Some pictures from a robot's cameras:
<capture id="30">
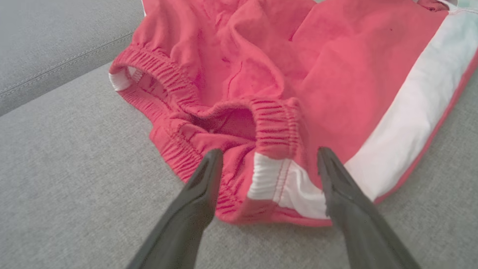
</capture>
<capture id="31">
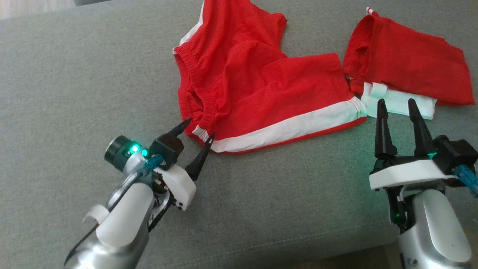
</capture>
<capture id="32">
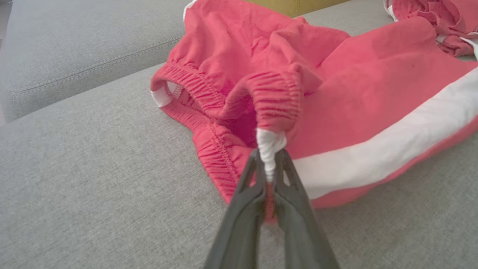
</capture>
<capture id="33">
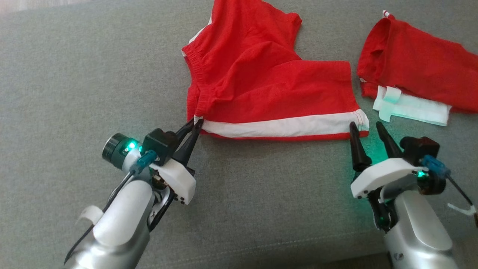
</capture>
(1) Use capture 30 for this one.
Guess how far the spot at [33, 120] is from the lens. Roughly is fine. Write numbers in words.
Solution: twenty-three centimetres
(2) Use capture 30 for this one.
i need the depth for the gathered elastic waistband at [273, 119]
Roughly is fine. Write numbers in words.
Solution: ten centimetres
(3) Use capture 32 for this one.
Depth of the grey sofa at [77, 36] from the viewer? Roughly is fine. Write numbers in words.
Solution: forty-eight centimetres
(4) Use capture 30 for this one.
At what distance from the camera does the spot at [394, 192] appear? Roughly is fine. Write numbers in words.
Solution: twelve centimetres
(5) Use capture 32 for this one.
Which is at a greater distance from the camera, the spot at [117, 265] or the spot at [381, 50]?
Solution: the spot at [381, 50]
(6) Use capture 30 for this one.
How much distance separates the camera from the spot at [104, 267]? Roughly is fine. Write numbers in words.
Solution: thirteen centimetres
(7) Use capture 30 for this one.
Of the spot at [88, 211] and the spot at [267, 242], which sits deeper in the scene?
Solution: the spot at [88, 211]
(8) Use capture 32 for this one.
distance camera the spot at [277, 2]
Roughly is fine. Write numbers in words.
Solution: fifty-eight centimetres
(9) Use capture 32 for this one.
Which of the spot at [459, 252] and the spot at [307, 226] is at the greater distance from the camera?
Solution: the spot at [459, 252]
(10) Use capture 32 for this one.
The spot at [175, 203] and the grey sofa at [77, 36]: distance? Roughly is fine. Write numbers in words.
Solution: forty-seven centimetres
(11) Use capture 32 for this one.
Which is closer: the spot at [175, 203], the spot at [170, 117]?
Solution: the spot at [175, 203]
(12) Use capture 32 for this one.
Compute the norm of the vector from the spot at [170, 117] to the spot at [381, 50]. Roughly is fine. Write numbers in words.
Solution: twenty-one centimetres
